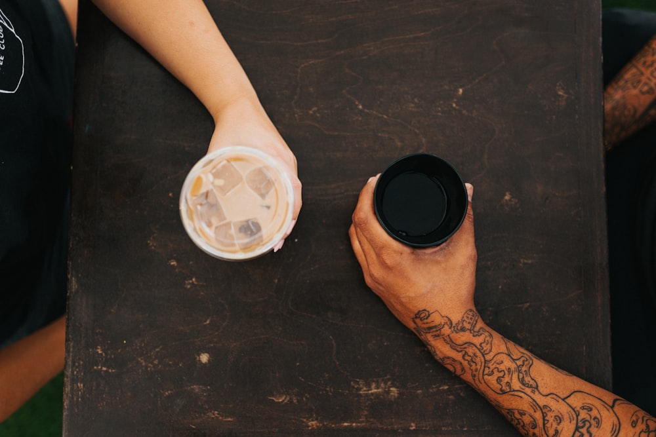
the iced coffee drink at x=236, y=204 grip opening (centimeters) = 10
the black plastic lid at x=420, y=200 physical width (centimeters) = 8
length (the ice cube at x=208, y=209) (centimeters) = 3
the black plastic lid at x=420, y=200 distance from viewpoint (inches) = 19
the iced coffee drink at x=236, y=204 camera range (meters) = 0.45
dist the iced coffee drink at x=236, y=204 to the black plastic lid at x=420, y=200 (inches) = 6
